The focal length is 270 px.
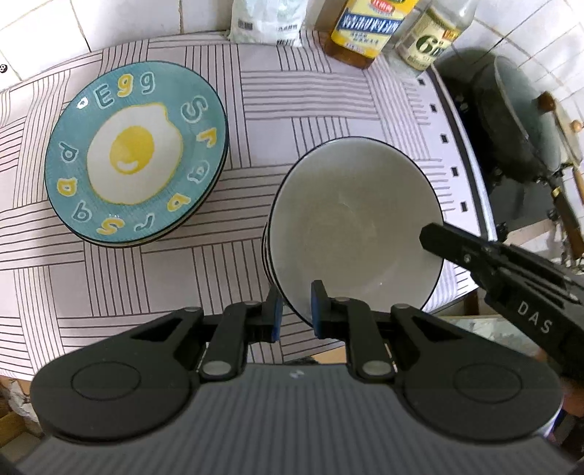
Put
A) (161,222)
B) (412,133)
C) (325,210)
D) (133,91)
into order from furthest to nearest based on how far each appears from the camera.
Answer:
(412,133) > (133,91) > (161,222) > (325,210)

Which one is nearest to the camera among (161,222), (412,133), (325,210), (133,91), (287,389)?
(287,389)

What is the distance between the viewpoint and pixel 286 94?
299 millimetres

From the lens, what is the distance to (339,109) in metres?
0.313

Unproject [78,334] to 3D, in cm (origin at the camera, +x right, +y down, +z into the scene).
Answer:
(-22.6, 11.3, 20.1)

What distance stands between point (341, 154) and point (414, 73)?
0.323 m

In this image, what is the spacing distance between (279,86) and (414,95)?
215mm

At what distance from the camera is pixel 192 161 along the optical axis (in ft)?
0.766

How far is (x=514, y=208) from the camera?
0.483m

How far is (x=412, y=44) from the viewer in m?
0.296

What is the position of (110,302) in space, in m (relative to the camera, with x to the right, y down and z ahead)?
(-0.182, 0.075, 0.217)

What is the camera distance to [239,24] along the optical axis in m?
0.258

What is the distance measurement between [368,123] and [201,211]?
0.229 meters

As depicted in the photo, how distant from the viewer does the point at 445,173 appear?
1.115 ft

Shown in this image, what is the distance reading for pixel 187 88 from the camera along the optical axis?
233 mm

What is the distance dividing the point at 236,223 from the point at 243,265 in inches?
1.64

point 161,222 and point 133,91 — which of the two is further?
point 133,91

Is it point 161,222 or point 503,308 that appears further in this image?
point 161,222

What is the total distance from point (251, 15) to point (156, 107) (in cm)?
15.2

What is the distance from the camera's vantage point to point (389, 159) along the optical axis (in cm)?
15.4

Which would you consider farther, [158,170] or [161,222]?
[158,170]

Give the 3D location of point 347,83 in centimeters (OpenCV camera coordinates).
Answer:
(7.4, -19.4, 32.6)

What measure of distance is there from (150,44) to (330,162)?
32.0 cm
